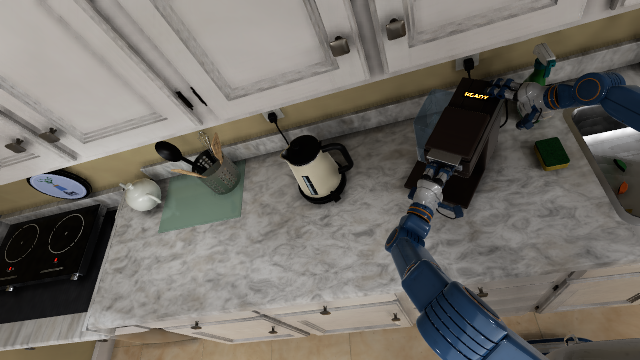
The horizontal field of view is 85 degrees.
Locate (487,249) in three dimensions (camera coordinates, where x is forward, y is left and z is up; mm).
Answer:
(989, -477, -198)

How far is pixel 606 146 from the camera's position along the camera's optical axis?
3.959ft

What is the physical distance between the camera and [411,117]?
4.259ft

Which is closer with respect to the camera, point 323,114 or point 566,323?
point 323,114

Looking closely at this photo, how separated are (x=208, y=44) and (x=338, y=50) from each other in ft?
0.821

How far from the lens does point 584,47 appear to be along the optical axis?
1090 mm

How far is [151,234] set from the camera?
143.3 centimetres

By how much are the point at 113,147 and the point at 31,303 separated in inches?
48.83

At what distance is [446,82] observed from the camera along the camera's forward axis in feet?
3.899

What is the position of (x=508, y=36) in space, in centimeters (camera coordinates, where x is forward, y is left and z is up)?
(66.6, -36.1, 27.5)

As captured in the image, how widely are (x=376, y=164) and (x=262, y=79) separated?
2.051ft

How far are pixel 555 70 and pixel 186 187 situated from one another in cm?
144.8

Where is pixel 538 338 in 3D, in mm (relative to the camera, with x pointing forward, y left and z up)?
(1605, -1010, -732)

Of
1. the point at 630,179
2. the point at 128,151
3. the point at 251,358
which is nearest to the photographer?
the point at 630,179

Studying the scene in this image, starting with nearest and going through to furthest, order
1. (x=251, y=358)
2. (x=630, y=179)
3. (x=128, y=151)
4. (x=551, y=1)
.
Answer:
1. (x=551, y=1)
2. (x=630, y=179)
3. (x=128, y=151)
4. (x=251, y=358)

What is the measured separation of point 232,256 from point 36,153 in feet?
2.124

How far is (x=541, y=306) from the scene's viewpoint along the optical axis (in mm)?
1441

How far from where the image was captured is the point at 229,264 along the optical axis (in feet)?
4.068

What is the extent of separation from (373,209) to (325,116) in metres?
0.399

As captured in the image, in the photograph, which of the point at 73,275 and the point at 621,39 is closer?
the point at 621,39

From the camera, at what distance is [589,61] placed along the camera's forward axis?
1.109 meters

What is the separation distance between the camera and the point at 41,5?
58.5cm

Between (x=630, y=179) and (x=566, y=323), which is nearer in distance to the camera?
(x=630, y=179)
